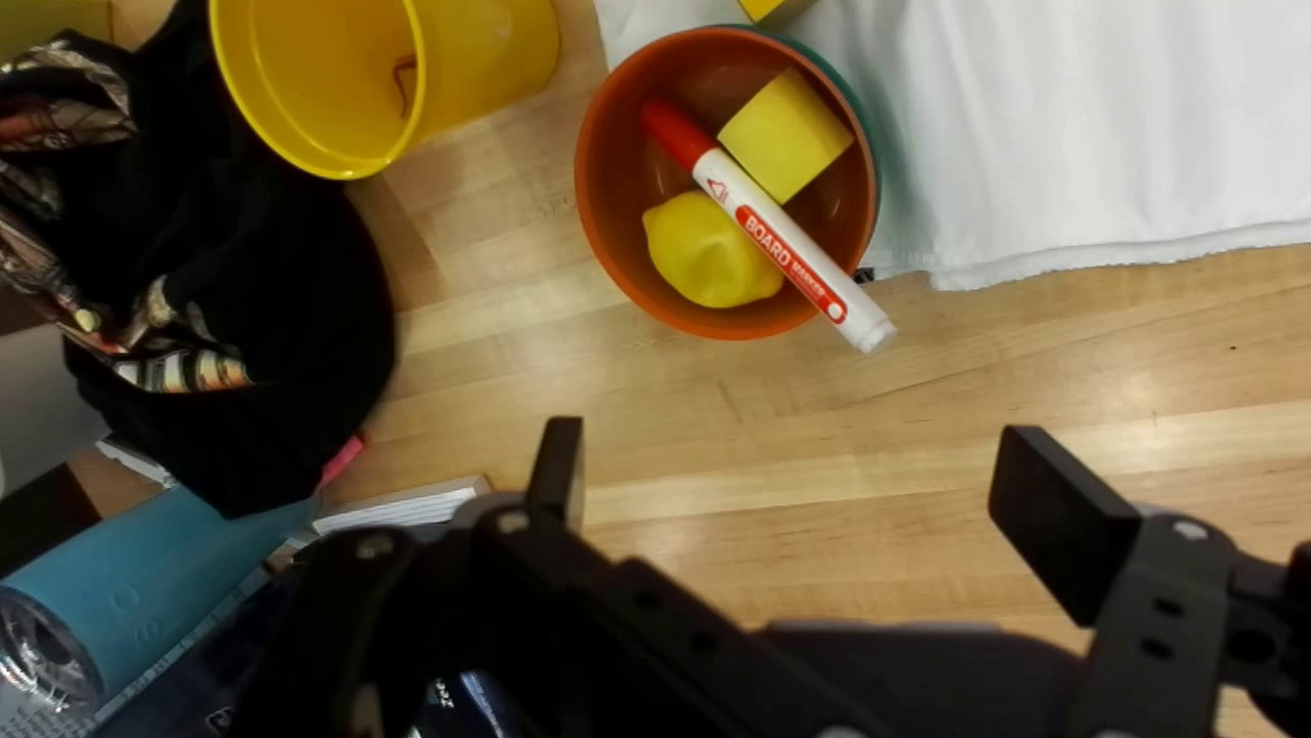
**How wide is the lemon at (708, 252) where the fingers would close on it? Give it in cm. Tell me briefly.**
Width-wise, the lemon at (708, 252) comes in at 5.6 centimeters.

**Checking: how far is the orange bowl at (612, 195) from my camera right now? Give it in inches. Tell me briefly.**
In camera coordinates, the orange bowl at (612, 195) has a depth of 12.6 inches.

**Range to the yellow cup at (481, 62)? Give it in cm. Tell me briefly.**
Measured from the camera, the yellow cup at (481, 62) is 28.0 centimeters away.

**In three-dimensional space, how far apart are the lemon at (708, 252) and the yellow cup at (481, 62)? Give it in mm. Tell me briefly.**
The distance separating the lemon at (708, 252) and the yellow cup at (481, 62) is roughly 111 millimeters.

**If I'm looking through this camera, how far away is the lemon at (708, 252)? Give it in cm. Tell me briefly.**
The z-distance from the camera to the lemon at (708, 252) is 29.8 centimeters.

